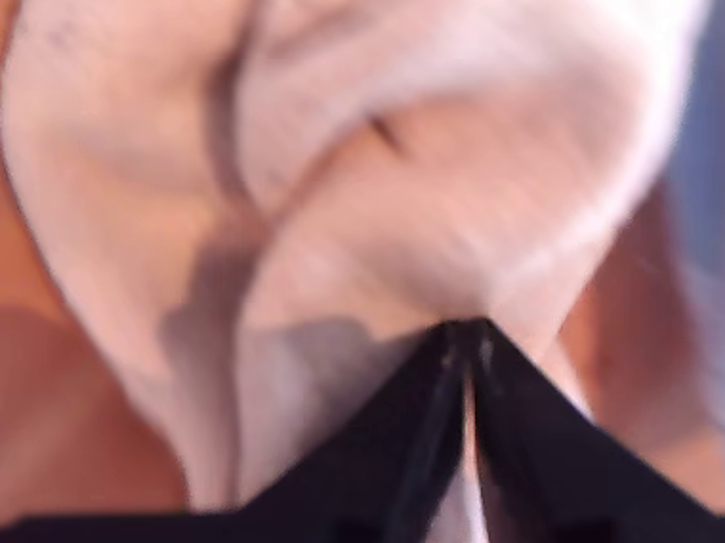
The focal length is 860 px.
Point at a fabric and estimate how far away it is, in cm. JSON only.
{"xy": [334, 103], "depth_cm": 12.9}
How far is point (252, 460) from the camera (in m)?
0.130
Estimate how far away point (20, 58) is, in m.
0.128
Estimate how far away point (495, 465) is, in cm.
10.4
